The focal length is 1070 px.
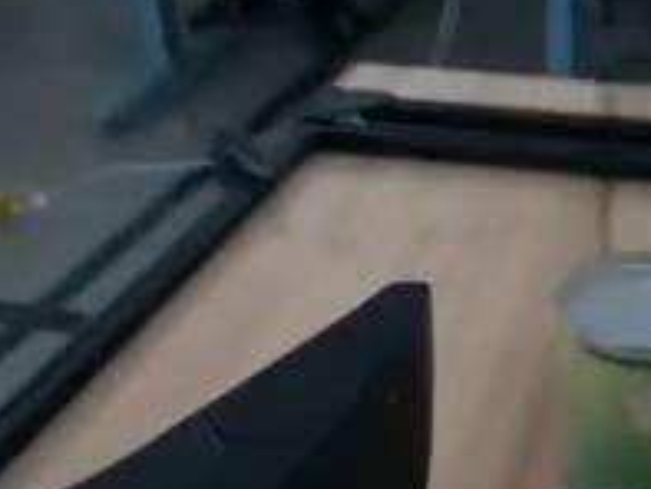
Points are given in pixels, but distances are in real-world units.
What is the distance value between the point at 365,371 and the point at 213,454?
15 mm

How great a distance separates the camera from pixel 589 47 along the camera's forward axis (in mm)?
3231

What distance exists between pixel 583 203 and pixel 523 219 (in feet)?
0.160

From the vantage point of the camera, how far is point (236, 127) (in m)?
3.207

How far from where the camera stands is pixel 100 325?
683 mm

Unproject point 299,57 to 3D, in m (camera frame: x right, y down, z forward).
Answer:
(-0.077, -0.624, 3.648)

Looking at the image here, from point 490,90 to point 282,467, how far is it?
90.7cm

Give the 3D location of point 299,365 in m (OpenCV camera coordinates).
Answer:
(-0.002, 0.009, 0.088)

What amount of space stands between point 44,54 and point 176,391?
11.187 ft

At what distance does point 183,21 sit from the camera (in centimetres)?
372.3

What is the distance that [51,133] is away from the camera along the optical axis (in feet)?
10.744

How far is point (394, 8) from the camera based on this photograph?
3.889 metres

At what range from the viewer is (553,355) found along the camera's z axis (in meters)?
0.618

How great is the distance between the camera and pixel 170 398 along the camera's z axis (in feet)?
2.080

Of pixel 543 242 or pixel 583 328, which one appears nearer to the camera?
pixel 583 328

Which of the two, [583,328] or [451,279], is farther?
[451,279]

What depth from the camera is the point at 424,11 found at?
3.823 metres

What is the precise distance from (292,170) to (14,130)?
2.611m

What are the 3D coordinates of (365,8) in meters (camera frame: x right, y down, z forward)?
(0.145, -0.835, 3.807)

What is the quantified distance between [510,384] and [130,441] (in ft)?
0.664
